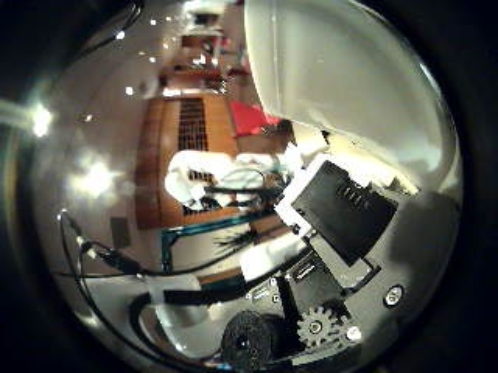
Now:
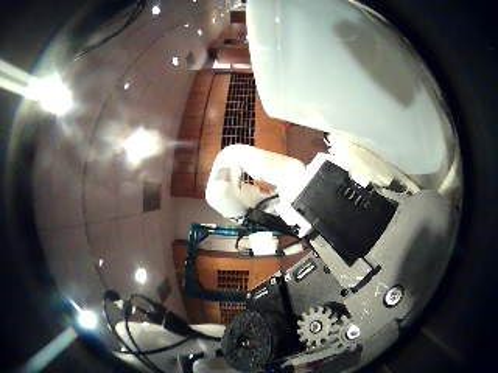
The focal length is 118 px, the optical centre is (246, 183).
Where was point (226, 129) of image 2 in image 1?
hidden
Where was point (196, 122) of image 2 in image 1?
[152, 150]
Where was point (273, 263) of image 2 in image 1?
hidden
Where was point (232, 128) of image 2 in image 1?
hidden
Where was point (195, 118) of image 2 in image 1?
[150, 147]
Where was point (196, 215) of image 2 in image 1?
hidden
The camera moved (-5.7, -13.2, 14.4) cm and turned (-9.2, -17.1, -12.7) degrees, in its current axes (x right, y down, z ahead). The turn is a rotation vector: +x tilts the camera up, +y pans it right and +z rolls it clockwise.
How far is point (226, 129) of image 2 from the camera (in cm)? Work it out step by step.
Match in image 1: hidden, so can't triangulate
Depth by eye ~ 301.4 cm
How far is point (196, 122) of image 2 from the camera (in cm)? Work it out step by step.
Match in image 1: (152, 150)
Lens distortion: too large to triangulate
Depth by eye ~ 288.5 cm
